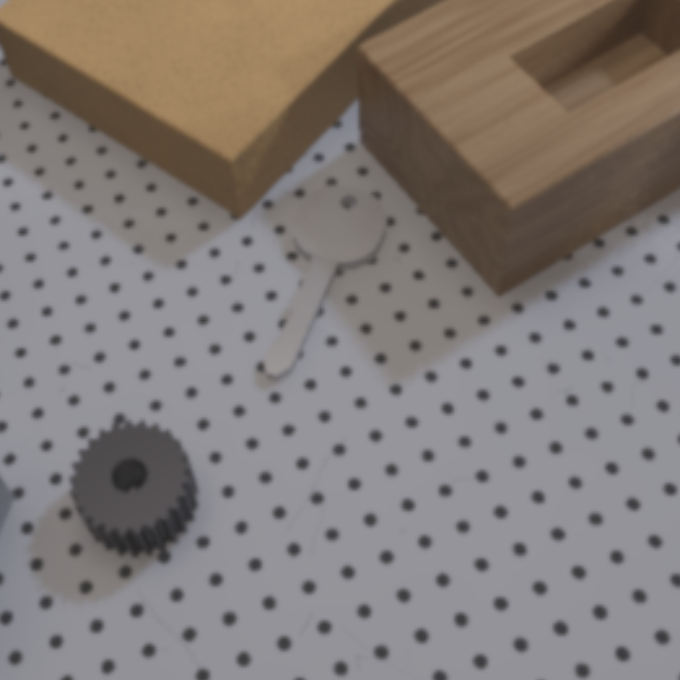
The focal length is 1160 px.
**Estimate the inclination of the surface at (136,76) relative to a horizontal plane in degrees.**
0

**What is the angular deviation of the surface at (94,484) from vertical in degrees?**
90

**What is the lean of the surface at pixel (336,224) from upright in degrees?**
90

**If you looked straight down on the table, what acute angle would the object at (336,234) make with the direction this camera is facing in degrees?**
24

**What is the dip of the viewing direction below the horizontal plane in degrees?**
60

